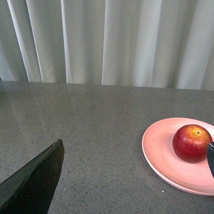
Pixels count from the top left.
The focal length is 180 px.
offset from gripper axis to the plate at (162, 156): right by 0.094 meters and down by 0.224 meters
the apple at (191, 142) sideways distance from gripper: right by 0.140 meters
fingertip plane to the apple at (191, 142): 0.197 meters
